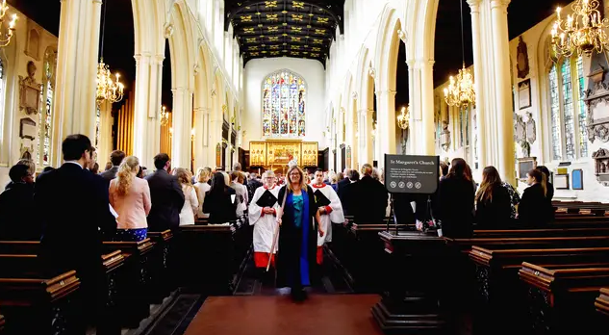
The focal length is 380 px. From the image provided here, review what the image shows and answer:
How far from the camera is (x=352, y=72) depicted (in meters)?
17.5

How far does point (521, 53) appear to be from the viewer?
1329 centimetres

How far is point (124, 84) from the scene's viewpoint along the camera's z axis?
17.8 metres

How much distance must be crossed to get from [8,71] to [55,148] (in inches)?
274

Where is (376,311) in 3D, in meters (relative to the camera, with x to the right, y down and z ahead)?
(0.69, 1.38, 3.62)

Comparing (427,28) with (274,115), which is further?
(274,115)

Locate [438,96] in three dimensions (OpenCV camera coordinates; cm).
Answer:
(764, -404, 2158)

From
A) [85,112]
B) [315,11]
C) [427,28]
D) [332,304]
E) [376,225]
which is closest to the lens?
[332,304]

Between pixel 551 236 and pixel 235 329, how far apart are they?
10.7 feet

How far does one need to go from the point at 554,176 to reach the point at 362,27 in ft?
29.9

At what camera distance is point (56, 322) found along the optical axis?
6.82 ft

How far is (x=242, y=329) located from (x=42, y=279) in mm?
1814

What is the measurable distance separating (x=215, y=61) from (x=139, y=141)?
914cm

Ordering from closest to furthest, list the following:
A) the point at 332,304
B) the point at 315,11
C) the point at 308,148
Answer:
the point at 332,304 → the point at 315,11 → the point at 308,148

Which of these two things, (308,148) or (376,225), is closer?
(376,225)

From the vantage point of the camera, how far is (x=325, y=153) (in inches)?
1070

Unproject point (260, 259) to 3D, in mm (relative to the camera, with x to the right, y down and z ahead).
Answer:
(-640, 1329, 5494)

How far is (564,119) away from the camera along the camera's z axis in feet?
38.6

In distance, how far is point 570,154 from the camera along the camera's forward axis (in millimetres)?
11547

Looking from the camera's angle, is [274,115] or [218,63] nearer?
[218,63]

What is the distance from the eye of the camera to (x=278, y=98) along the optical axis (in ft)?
96.5

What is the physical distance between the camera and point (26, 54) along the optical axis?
11377 mm

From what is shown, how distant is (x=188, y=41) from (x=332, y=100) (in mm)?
12953
